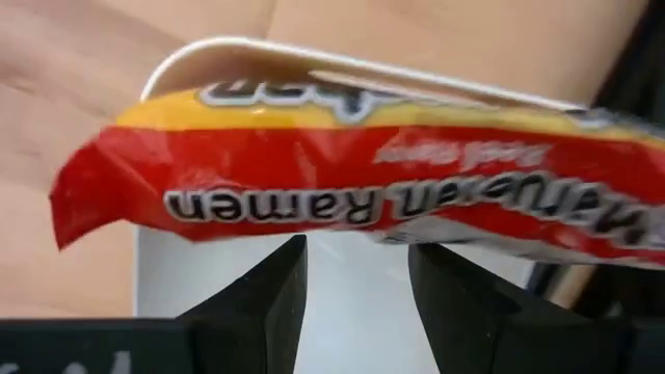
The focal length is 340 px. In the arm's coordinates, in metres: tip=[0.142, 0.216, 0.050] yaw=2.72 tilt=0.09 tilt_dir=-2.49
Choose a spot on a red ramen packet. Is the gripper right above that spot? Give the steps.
Red ramen packet: pixel (343, 177)
Where the gripper would land: (346, 192)
Error right in the picture ~ -0.010 m
Error up in the picture ~ 0.034 m
Picture right, in the arm's axes = (cos(yaw), sin(yaw)) = (cos(2.72), sin(2.72)) = (-0.912, 0.409)
Picture up, in the arm's axes = (-sin(yaw), cos(yaw)) = (-0.409, -0.912)
Move = error right * picture right + error up * picture up = -0.010 * (-0.912, 0.409) + 0.034 * (-0.409, -0.912) = (-0.005, -0.035) m
Goal = tip + move = (0.142, 0.216) + (-0.005, -0.035) = (0.137, 0.181) m
Distance to move = sqrt((-0.005)**2 + (-0.035)**2) = 0.035 m
Lined up (within 0.02 m)? 0.035 >= 0.02, so no
